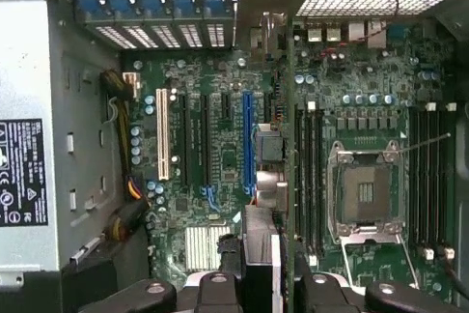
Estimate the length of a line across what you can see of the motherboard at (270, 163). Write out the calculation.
Actual size: about 31.7 cm
Endpoints: (131, 163), (453, 163)
Size in the image = 453 - 131 = 322 px
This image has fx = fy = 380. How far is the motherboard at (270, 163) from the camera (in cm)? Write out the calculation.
Distance from the camera = focal length * actual size / size in the image = 380 * 31.7 / 322 = 37.4 cm
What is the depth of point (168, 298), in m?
0.098
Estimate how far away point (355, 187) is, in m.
0.375
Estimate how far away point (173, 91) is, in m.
0.360
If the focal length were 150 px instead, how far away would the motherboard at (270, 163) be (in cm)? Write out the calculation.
Distance from the camera = focal length * actual size / size in the image = 150 * 31.7 / 322 = 14.8 cm
